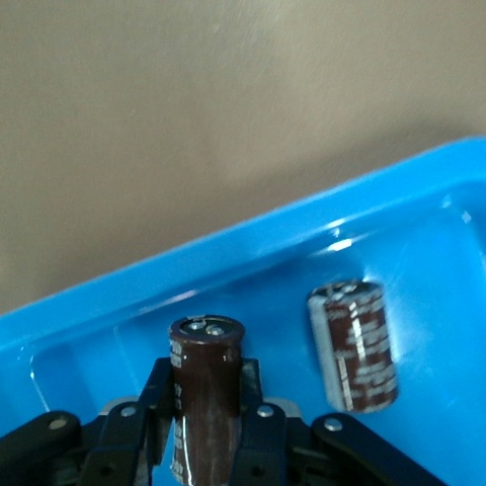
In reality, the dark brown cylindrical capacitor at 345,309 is 1.1 in wide.
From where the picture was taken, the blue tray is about 6.4 in away.
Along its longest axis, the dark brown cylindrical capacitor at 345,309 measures 2.0 in.
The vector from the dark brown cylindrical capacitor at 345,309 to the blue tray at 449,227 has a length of 2.4 in.
